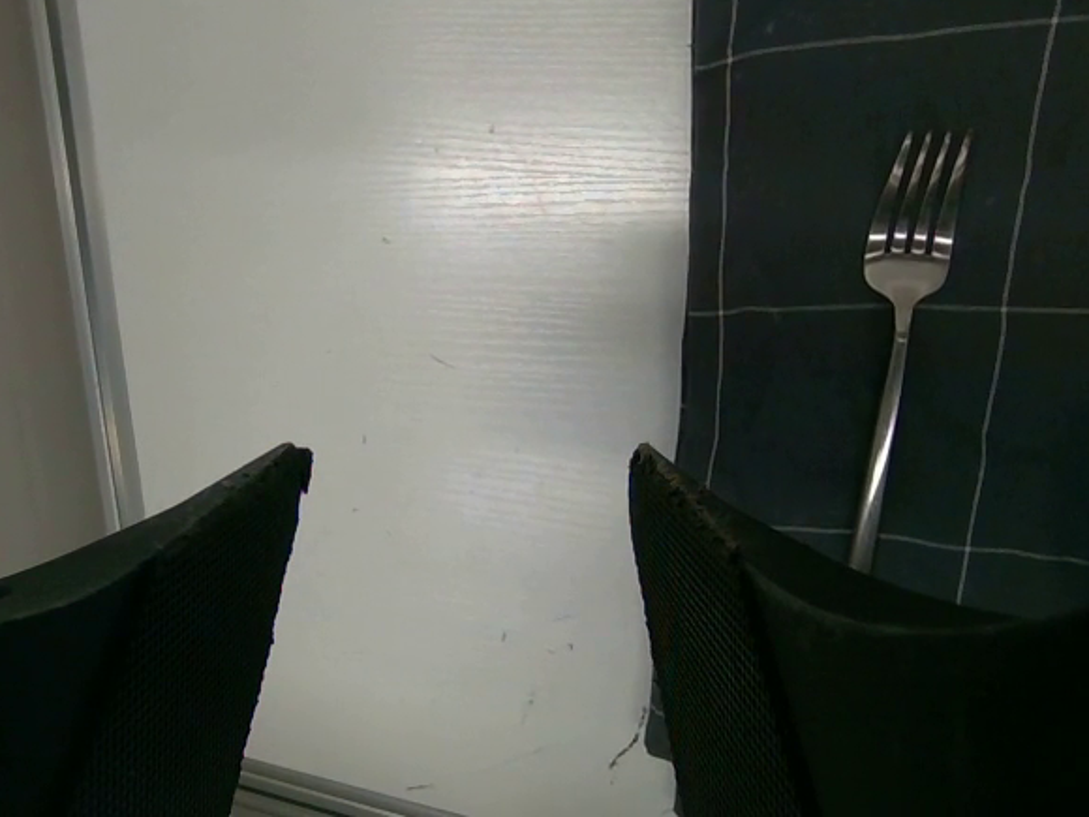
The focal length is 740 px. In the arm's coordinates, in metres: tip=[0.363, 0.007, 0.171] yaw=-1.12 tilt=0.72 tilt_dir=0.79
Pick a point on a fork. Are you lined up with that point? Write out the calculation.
Fork: at (909, 245)
Going straight down, the gripper lands at: (590, 335)
Error right in the picture ≈ 0.111 m
Error up in the picture ≈ 0.039 m
Picture right, in the arm's axes = (cos(yaw), sin(yaw)) = (cos(-1.12), sin(-1.12)) = (0.436, -0.900)
Picture up, in the arm's axes = (-sin(yaw), cos(yaw)) = (0.900, 0.436)
Move = error right × picture right + error up × picture up = 0.111 × (0.436, -0.900) + 0.039 × (0.900, 0.436) = (0.083, -0.083) m
Target = tip + move = (0.363, 0.007) + (0.083, -0.083) = (0.446, -0.076) m
Distance to move = √(0.083² + (-0.083)²) = 0.117 m
Lined up (within 0.02 m)? 0.117 ≥ 0.02, so no
